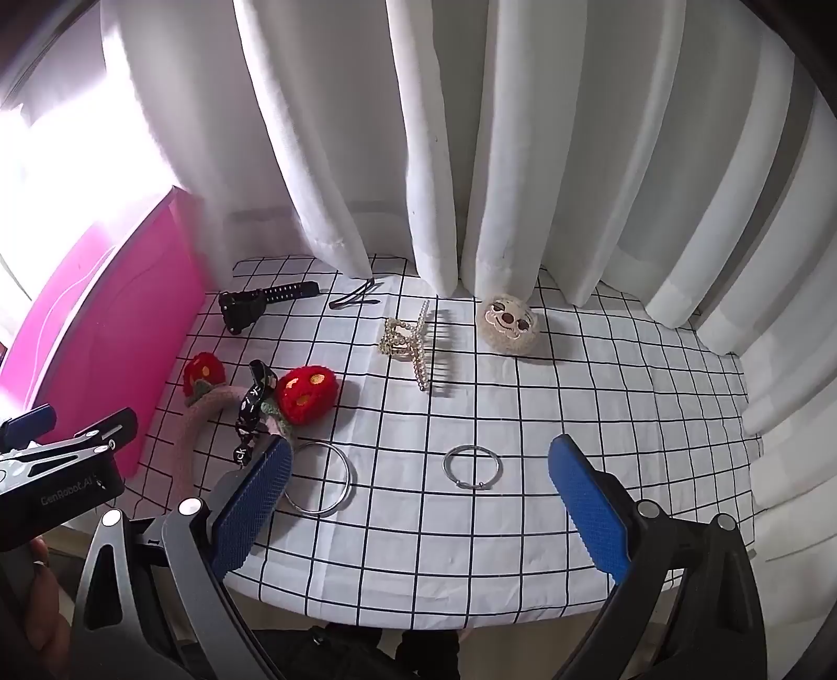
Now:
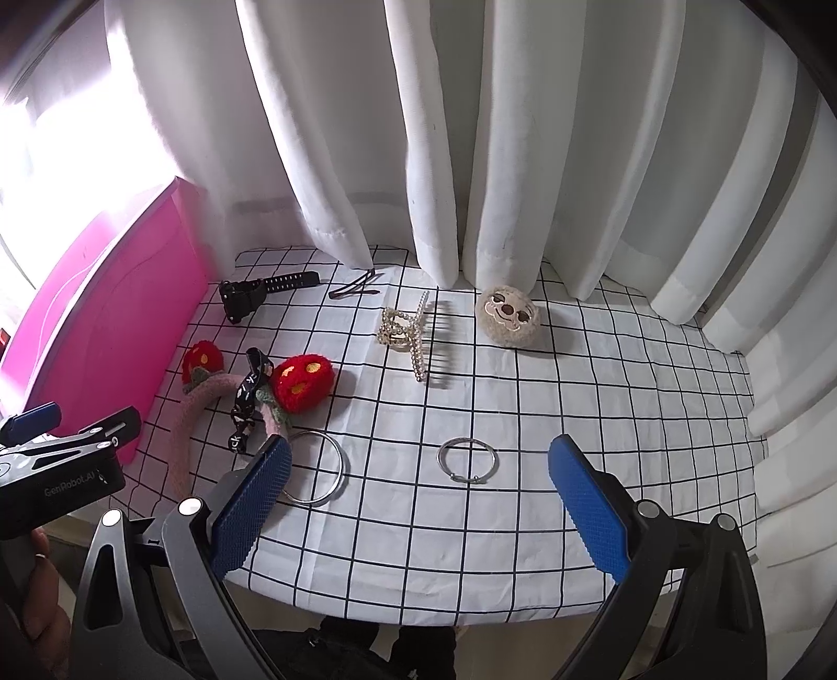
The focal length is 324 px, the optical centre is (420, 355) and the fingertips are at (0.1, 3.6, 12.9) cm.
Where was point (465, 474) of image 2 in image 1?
[470, 481]
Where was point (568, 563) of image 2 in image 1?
[572, 564]
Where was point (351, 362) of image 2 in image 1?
[354, 372]
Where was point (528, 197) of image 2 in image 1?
[528, 207]
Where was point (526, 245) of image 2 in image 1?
[524, 253]
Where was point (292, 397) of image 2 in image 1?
[297, 409]
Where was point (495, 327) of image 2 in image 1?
[496, 336]
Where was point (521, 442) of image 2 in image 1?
[524, 448]
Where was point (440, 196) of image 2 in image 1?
[441, 206]
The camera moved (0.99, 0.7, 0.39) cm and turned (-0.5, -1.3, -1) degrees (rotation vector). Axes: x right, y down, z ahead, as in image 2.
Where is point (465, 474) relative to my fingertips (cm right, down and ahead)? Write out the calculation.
Match in image 1: (470, 481)
Lens distortion: too large to triangulate
Estimated depth ≈ 27.8 cm
Right of the camera ≈ 4.1 cm
Down from the camera ≈ 10.8 cm
From the fingertips = (right, down, depth) − fingertips = (4.1, 10.8, 27.8) − (0.1, 3.6, 12.9) = (4.0, 7.2, 14.9) cm
Between the fingers? no
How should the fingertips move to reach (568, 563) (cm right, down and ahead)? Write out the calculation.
Match in image 1: (572, 564)
Lens distortion: too large to triangulate
Estimated depth ≈ 22.5 cm
Right of the camera ≈ 13.5 cm
Down from the camera ≈ 18.8 cm
From the fingertips = (right, down, depth) − fingertips = (13.5, 18.8, 22.5) − (0.1, 3.6, 12.9) = (13.4, 15.2, 9.6) cm
Between the fingers? no
